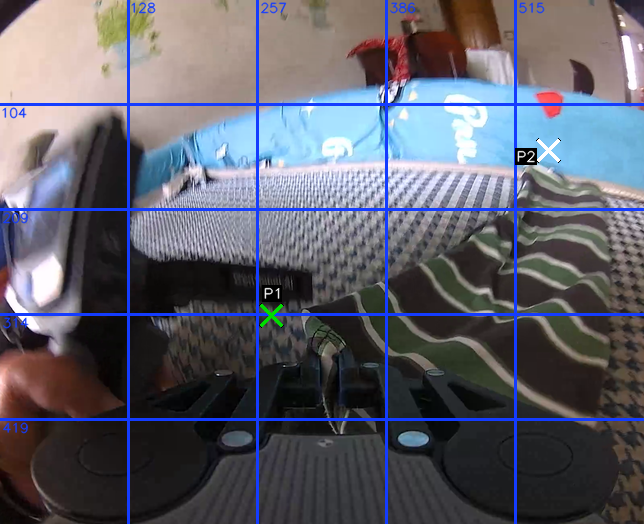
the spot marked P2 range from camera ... 15.1 in
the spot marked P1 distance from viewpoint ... 10.4 in
